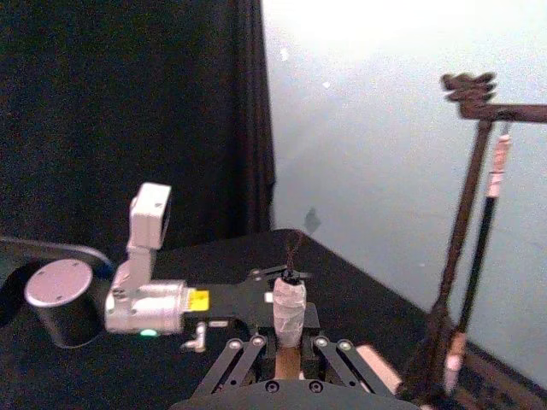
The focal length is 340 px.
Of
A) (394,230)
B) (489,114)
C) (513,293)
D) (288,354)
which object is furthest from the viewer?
(394,230)

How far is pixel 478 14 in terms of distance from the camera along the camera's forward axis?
420 mm

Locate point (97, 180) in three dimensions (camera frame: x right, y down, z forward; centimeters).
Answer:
(-42.4, -6.0, 81.3)

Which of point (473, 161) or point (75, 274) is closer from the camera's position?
point (473, 161)

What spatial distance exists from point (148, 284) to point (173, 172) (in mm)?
588

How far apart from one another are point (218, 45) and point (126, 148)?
0.357 metres

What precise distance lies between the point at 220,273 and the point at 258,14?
678 mm

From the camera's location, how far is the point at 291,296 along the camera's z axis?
0.131m

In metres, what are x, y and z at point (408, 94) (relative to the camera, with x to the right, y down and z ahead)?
(0.218, -0.176, 0.531)

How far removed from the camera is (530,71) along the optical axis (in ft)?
1.249

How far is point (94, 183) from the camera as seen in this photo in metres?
0.812

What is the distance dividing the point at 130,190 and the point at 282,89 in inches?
18.44

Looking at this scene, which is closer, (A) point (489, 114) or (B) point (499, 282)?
(A) point (489, 114)

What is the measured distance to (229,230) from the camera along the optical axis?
101.9 centimetres

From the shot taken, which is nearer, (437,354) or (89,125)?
(437,354)

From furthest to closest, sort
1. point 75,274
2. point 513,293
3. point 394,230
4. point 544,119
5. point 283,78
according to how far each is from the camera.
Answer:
point 283,78, point 394,230, point 513,293, point 75,274, point 544,119

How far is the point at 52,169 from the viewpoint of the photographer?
2.506 ft

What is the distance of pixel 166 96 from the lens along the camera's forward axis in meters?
0.846

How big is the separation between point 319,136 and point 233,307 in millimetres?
507

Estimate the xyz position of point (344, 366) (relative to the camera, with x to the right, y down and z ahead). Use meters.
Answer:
(0.025, 0.057, 0.118)

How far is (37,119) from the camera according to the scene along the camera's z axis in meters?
0.728

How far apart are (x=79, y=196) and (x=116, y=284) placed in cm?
57.9

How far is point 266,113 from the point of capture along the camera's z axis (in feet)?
3.068
